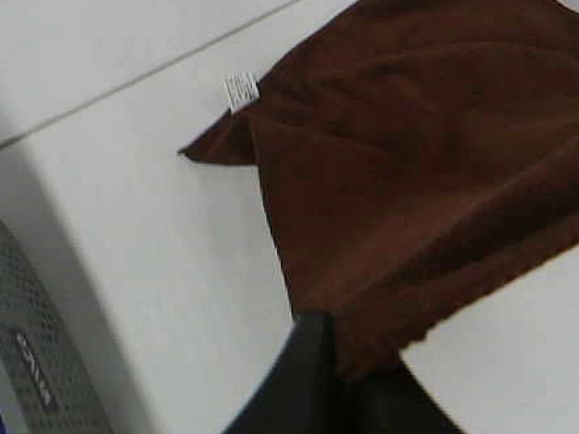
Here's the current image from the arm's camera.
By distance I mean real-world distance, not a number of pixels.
the spot at pixel <21, 226> distance from the spot at pixel <236, 359> ... 20.5 centimeters
camera-to-small white tag at <239, 87> distance ... 55.4 centimeters
Euclidean the small white tag at <239, 87>–the spot at pixel <162, 170> ... 9.5 centimeters
camera depth of the spot at pixel <322, 288> ... 48.4 centimeters
range to the spot at pixel <472, 164> ... 50.4 centimeters
viewer distance to the spot at pixel <343, 152> ... 51.9 centimeters
real distance the spot at pixel <522, 309> to the spot at pixel <472, 164> ... 11.7 centimeters
